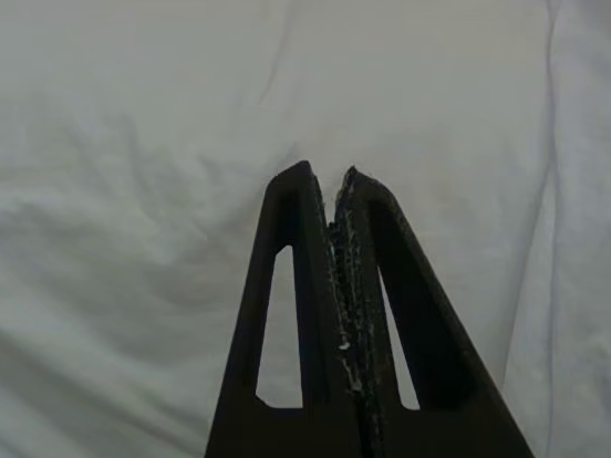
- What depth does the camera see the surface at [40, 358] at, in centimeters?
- It's about 43.0cm away.
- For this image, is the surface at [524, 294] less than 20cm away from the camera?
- no
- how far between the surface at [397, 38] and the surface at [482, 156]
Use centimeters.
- They're about 10.7cm apart.
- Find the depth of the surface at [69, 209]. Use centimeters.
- Its depth is about 42.0cm.
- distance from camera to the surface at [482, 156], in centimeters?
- The surface at [482, 156] sits about 40.6cm away.
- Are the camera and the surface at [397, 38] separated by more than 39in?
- no
